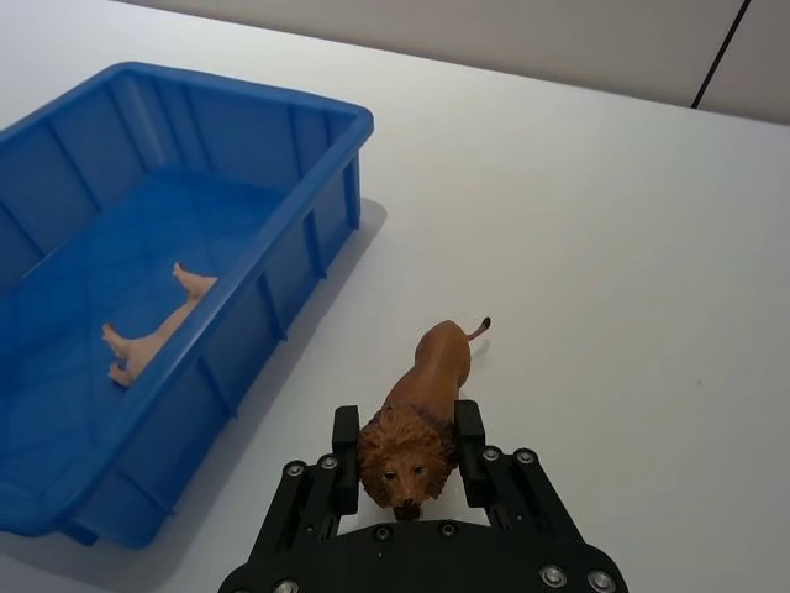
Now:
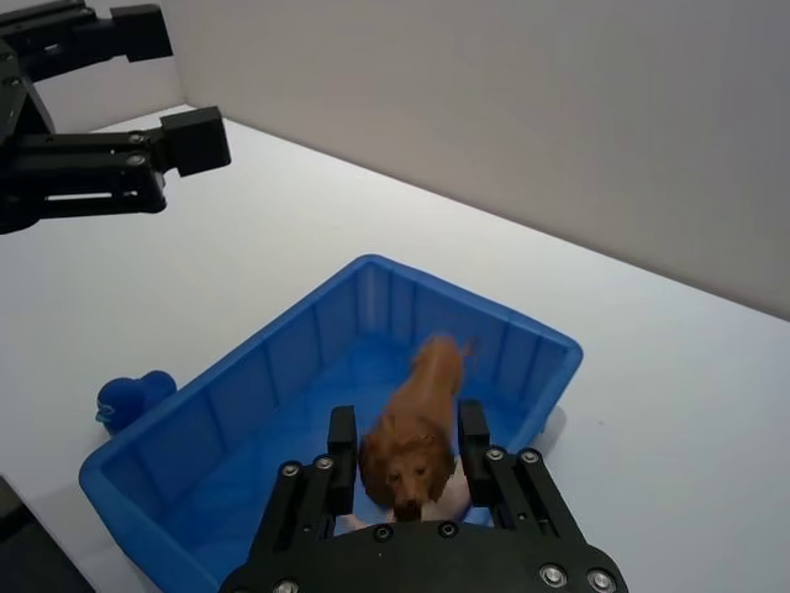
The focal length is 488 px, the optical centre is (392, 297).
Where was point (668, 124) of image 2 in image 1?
out of view
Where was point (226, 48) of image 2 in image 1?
out of view
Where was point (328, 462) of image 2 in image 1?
on the gripper
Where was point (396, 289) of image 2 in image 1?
[169, 101]
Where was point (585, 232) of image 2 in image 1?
[410, 36]
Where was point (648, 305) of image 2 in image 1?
[478, 95]
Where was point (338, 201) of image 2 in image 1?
[127, 48]
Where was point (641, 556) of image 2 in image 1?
[461, 315]
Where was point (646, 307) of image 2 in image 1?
[475, 97]
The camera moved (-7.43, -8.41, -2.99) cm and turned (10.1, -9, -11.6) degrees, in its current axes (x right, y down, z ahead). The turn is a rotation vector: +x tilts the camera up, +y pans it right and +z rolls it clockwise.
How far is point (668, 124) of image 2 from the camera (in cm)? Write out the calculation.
Match in image 1: out of view, so can't triangulate
Estimated depth ≈ 43.4 cm
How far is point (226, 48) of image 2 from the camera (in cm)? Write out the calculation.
Match in image 1: out of view, so can't triangulate
Estimated depth ≈ 71.8 cm
